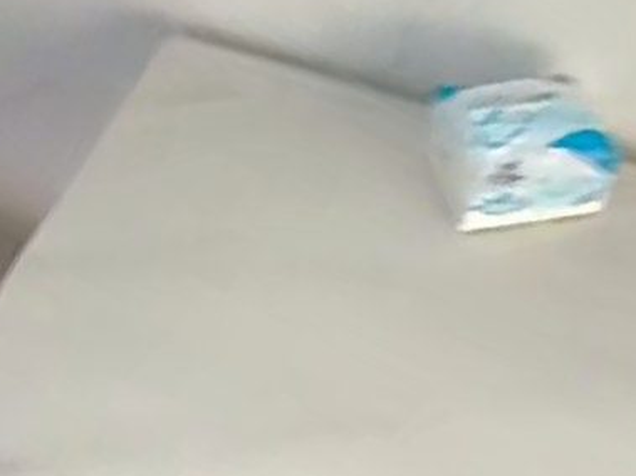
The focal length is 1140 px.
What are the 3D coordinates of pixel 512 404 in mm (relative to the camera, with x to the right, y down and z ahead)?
(147, 126, 866)

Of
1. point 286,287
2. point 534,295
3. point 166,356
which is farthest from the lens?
point 534,295

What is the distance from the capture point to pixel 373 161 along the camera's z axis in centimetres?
95.5

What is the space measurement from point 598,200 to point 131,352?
348 millimetres

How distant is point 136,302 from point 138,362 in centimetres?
4.4

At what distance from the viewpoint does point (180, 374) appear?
76.4 cm

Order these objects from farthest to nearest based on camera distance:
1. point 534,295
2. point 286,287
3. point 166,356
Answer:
point 534,295, point 286,287, point 166,356

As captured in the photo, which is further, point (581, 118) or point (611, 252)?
point (611, 252)

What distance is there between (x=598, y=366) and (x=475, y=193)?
190mm

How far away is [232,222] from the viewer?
84.8cm

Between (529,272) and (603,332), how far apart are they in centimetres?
7.5

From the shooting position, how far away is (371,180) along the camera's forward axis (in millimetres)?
941

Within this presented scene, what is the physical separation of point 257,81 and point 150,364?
298 mm

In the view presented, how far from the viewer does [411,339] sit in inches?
34.37

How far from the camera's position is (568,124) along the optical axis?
0.816 m

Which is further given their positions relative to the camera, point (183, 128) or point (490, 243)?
point (490, 243)

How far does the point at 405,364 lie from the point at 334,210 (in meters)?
0.137

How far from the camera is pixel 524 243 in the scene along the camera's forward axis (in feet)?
3.088

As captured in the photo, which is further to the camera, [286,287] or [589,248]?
[589,248]

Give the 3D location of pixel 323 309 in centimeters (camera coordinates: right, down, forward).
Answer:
(0.4, 5.3, 85.3)

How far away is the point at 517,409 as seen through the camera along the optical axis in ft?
2.837

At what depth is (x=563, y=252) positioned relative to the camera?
95.2 centimetres

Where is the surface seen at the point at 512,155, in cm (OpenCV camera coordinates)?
(13.6, -5.8, 81.2)
